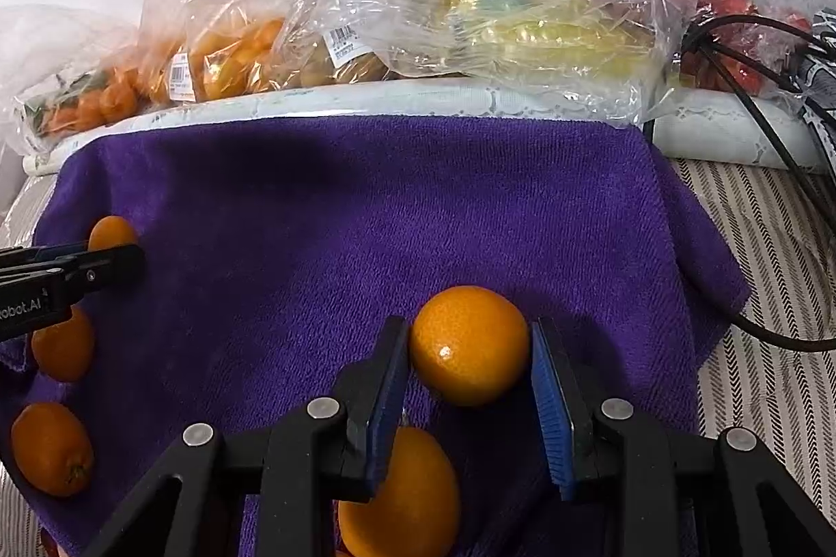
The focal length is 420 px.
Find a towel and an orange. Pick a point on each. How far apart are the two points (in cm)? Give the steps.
Towel: at (285, 236), depth ≈ 17.0 cm
Orange: at (467, 341), depth ≈ 10.4 cm
Gap in the image plane ≈ 8.3 cm
Depth gap = 17.0 − 10.4 = 6.6 cm
Total distance = √(gap in the image plane² + depth gap²) = √(8.3² + 6.6²) = 10.6 cm
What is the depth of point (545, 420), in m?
0.085
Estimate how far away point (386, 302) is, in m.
0.146
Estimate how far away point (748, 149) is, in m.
0.160
